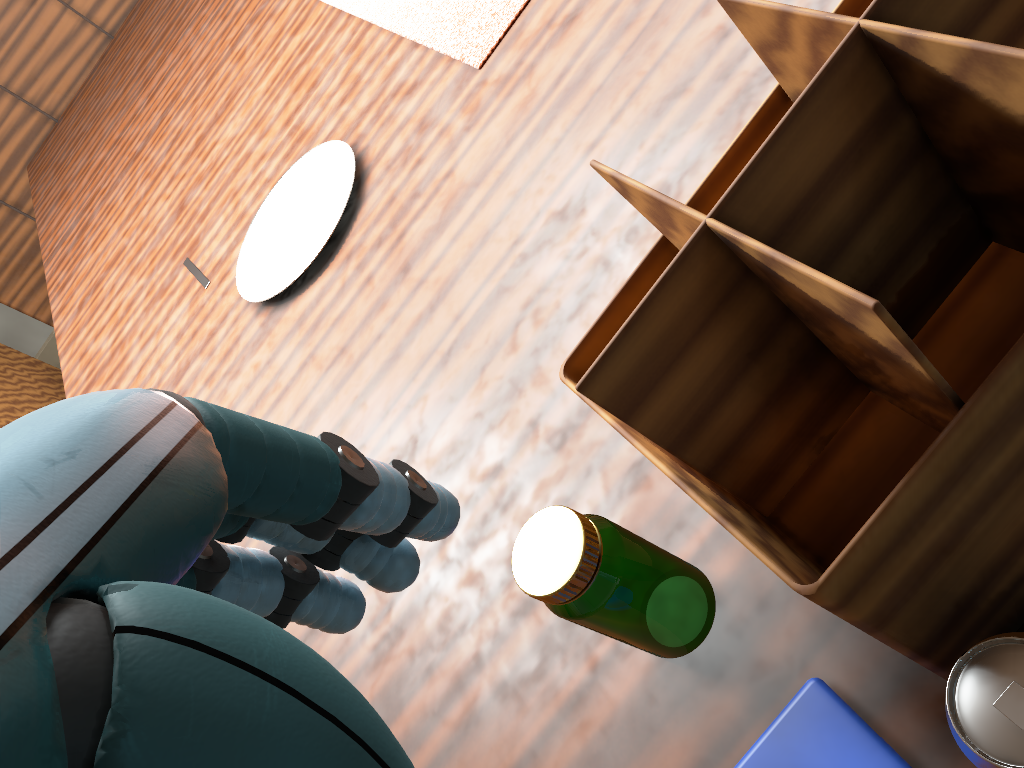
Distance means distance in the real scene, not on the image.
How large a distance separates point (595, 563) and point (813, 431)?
0.493 feet

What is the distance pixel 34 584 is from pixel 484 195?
1021 mm

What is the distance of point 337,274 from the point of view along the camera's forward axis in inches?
48.41

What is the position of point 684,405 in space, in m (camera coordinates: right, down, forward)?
(0.086, 0.011, 0.451)

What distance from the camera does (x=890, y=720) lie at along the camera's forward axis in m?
0.53

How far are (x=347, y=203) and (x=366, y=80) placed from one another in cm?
26.6

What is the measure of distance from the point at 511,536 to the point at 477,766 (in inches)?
7.48

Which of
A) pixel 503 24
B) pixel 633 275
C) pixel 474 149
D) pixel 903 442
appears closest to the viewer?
pixel 633 275

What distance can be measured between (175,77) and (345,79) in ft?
3.17

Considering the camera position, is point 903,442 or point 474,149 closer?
point 903,442

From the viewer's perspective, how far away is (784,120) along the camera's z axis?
1.305 ft

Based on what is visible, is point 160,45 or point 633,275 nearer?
point 633,275

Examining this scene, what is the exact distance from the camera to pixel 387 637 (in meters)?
0.85

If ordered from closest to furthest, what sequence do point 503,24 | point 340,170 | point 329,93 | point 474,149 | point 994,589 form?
1. point 994,589
2. point 474,149
3. point 503,24
4. point 340,170
5. point 329,93

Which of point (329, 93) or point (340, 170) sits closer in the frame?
point (340, 170)

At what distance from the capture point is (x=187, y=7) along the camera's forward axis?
247.8 cm

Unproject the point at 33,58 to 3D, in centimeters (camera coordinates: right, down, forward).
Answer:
(-155.5, -105.8, 293.0)

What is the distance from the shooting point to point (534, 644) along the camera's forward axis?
73.2cm

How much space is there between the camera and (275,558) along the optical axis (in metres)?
0.17

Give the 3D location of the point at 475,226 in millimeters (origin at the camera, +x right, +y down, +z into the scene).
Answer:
(-43, -184, 1051)

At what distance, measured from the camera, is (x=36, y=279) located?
10.635ft

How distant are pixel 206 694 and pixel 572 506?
0.70 meters

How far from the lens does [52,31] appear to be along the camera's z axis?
2921mm
